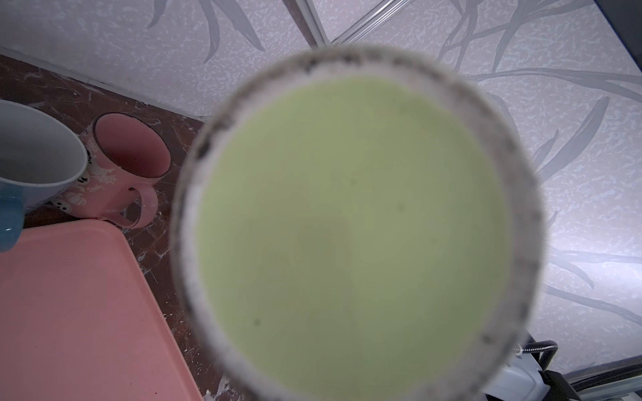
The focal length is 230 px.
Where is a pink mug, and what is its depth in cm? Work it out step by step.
Pixel: (128, 152)
Edge pixels: (98, 218), (141, 121)
Size in pixels = √((141 − 98)² + (218 − 121)²) = 106 px
Real size ≈ 13.2 cm
Depth = focal length × real size / size in pixels = 230 × 13.2 / 106 = 28.6 cm
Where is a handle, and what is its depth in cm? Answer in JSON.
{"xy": [148, 195], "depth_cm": 26.8}
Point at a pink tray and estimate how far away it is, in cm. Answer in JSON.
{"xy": [88, 344], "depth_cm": 24.9}
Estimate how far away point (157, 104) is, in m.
0.53
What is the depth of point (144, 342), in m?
0.29
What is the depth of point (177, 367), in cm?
31.0
